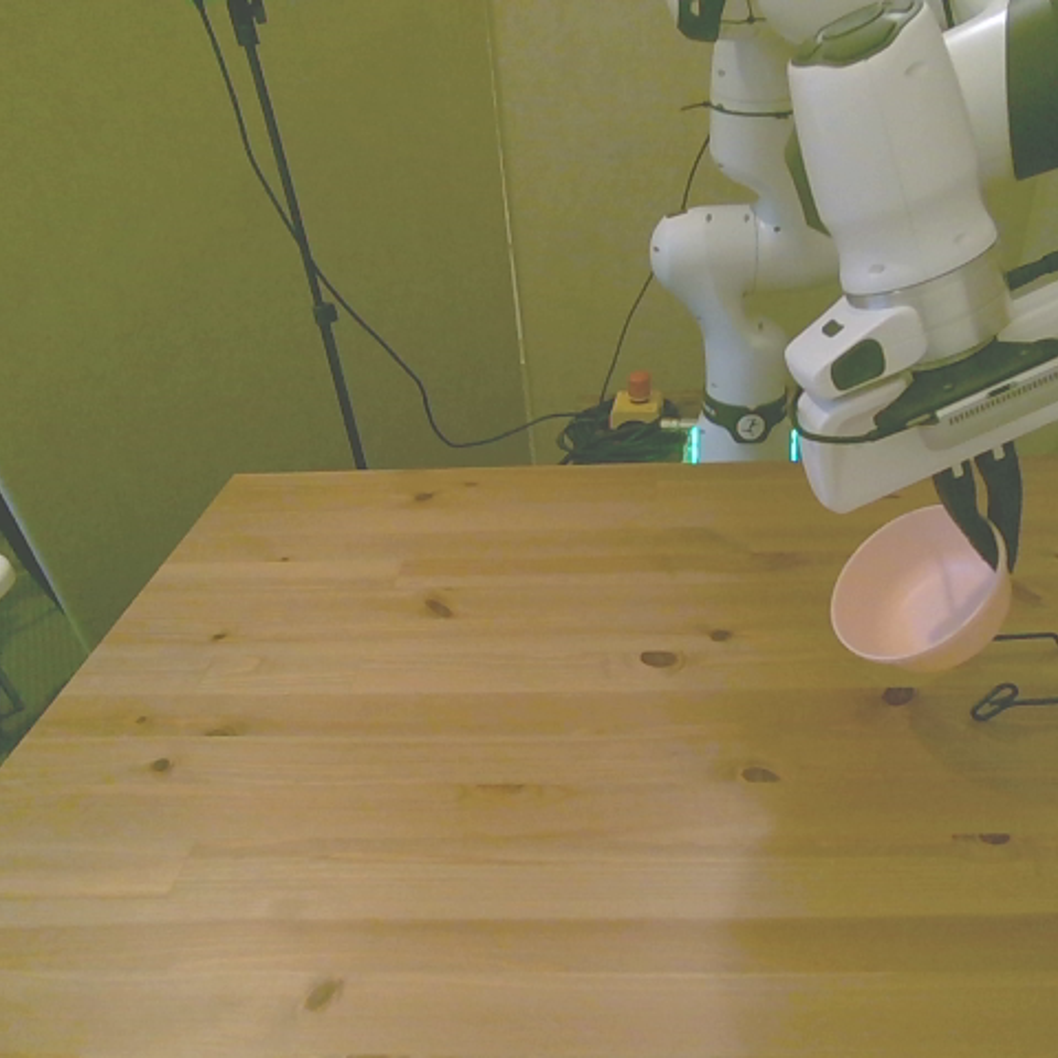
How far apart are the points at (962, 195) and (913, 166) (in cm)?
3.4
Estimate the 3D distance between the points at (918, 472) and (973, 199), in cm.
15.8
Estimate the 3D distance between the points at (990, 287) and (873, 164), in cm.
9.5
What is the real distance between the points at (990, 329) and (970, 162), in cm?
8.8
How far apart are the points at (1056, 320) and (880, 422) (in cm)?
11.3
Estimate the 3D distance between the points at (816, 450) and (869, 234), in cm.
12.3
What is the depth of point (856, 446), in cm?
52.3
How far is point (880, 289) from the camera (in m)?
0.475
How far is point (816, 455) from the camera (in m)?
0.518
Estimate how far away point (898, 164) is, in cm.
43.6
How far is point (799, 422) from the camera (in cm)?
53.5
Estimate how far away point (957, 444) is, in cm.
52.8
